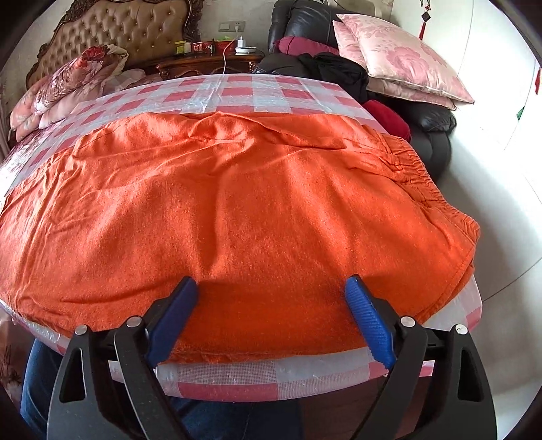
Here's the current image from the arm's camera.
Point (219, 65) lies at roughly 825mm from the camera.
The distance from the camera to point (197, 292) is 105mm.
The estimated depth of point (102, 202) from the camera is 141mm.
